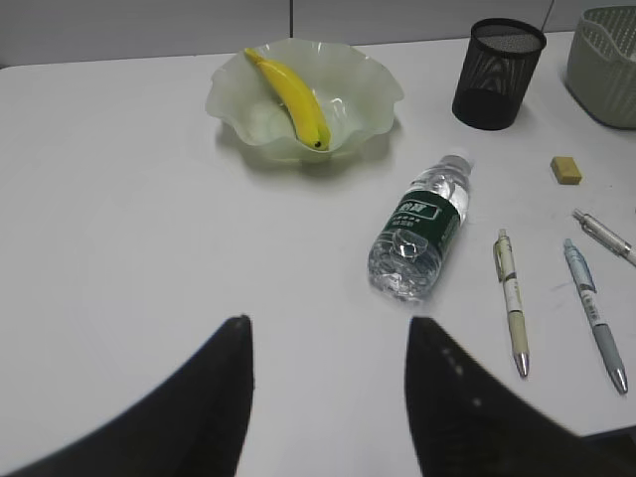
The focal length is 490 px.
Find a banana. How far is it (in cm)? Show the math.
Position in the image: (293, 99)
Endpoints: (281, 103), (308, 86)
Span in pixels = sqrt((308 - 281)**2 + (103 - 86)**2) = 32 px
True span ~ 3.6 cm
Depth = focal length * true span / span in pixels = 490 * 3.6 / 32 = 55.1 cm
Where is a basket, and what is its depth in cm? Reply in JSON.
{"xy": [606, 60], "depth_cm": 55.7}
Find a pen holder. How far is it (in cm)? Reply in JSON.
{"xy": [497, 75], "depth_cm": 53.7}
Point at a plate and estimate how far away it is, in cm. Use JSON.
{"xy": [373, 89], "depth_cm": 57.3}
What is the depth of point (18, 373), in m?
0.356
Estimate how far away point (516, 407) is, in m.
0.079
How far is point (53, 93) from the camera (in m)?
0.596
